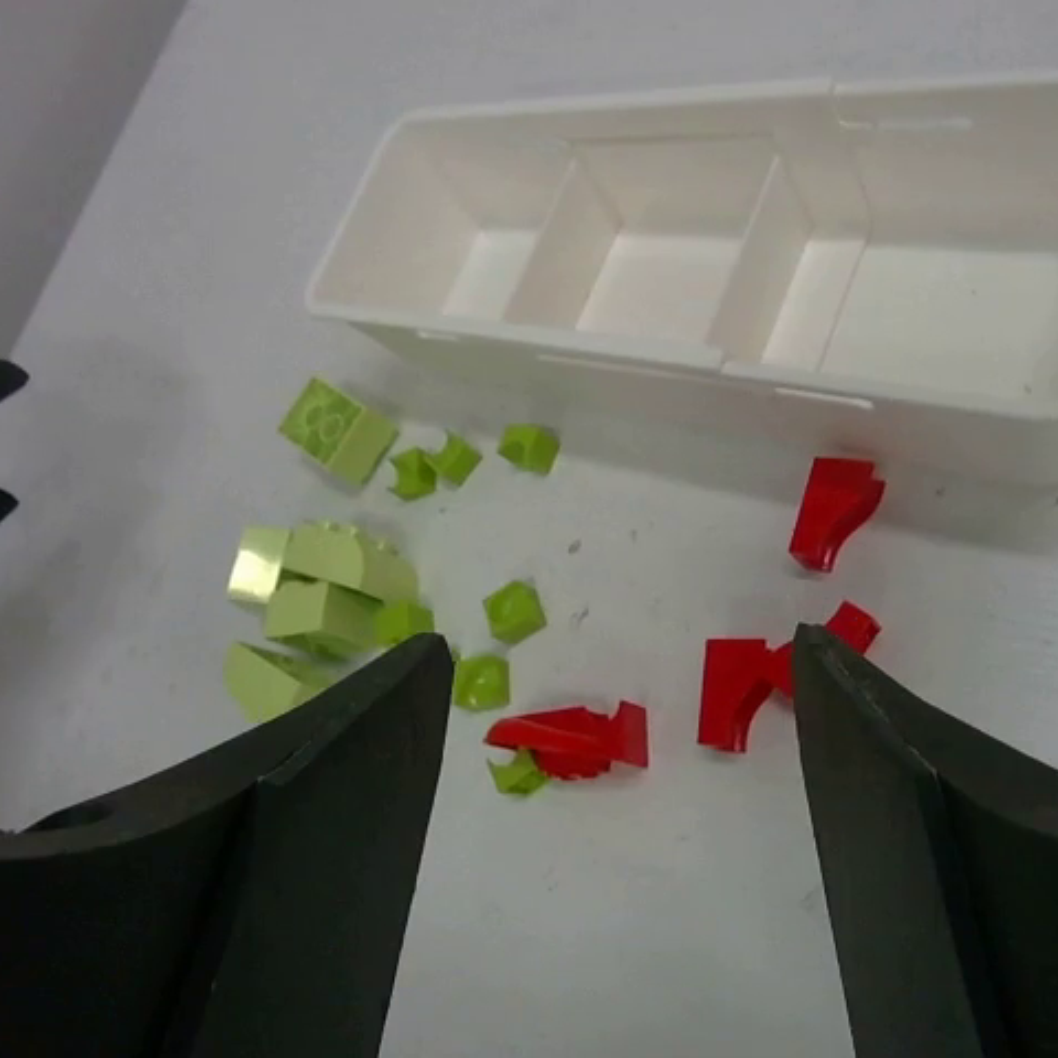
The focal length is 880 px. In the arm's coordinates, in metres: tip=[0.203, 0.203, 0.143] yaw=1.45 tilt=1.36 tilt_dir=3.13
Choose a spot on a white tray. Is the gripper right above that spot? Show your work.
White tray: pixel (882, 270)
Where the gripper would land: (841, 770)
Gap right in the picture ~ 0.037 m
Gap up in the picture ~ 0.162 m
Picture right, in the arm's axes = (cos(yaw), sin(yaw)) = (cos(1.45), sin(1.45)) = (0.121, 0.993)
Picture up, in the arm's axes = (-sin(yaw), cos(yaw)) = (-0.993, 0.121)
Move = gap right * picture right + gap up * picture up = 0.037 * (0.121, 0.993) + 0.162 * (-0.993, 0.121) = (-0.156, 0.056) m
New position = tip + move = (0.203, 0.203) + (-0.156, 0.056) = (0.047, 0.259) m
Length of the move = sqrt((-0.156)**2 + 0.056**2) = 0.166 m
Lined up (within 0.02 m)? 0.166 >= 0.02, so no
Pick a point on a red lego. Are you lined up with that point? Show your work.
Red lego: pixel (845, 490)
Where the gripper would land: (841, 770)
Gap right in the picture ~ 0.016 m
Gap up in the picture ~ 0.077 m
Picture right, in the arm's axes = (cos(yaw), sin(yaw)) = (cos(1.45), sin(1.45)) = (0.121, 0.993)
Picture up, in the arm's axes = (-sin(yaw), cos(yaw)) = (-0.993, 0.121)
Move = gap right * picture right + gap up * picture up = 0.016 * (0.121, 0.993) + 0.077 * (-0.993, 0.121) = (-0.075, 0.025) m
New position = tip + move = (0.203, 0.203) + (-0.075, 0.025) = (0.128, 0.228) m
Length of the move = sqrt((-0.075)**2 + 0.025**2) = 0.079 m
Lined up (within 0.02 m)? 0.079 >= 0.02, so no
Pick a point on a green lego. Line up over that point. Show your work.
Green lego: pixel (333, 428)
Where the gripper would land: (841, 770)
Gap right in the picture ~ -0.200 m
Gap up in the picture ~ 0.162 m
Picture right, in the arm's axes = (cos(yaw), sin(yaw)) = (cos(1.45), sin(1.45)) = (0.121, 0.993)
Picture up, in the arm's axes = (-sin(yaw), cos(yaw)) = (-0.993, 0.121)
Move = gap right * picture right + gap up * picture up = -0.200 * (0.121, 0.993) + 0.162 * (-0.993, 0.121) = (-0.185, -0.179) m
New position = tip + move = (0.203, 0.203) + (-0.185, -0.179) = (0.018, 0.024) m
Length of the move = sqrt((-0.185)**2 + (-0.179)**2) = 0.257 m
Lined up before the move (within 0.02 m)? 0.257 >= 0.02, so no
